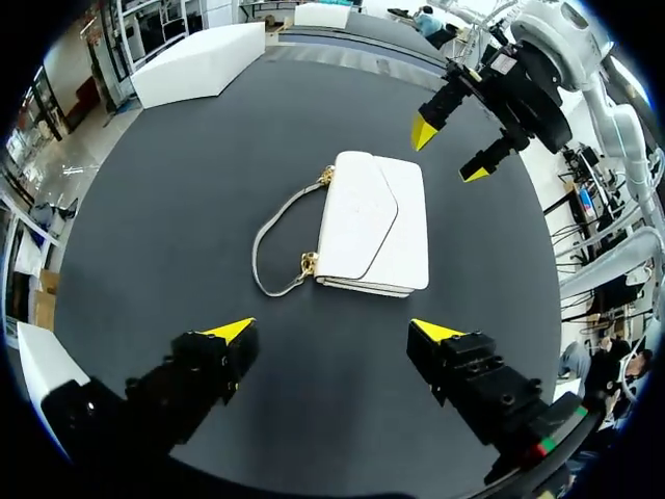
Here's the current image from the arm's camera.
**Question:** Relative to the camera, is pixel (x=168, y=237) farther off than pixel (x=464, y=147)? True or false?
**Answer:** False

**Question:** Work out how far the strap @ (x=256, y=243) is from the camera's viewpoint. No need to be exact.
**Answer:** 299 millimeters

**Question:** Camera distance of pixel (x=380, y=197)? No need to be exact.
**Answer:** 289 millimeters

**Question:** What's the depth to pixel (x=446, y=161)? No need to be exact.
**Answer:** 431 millimeters

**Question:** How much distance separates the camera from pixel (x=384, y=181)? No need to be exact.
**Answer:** 301 millimeters

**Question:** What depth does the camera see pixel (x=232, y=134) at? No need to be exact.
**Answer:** 378 millimeters

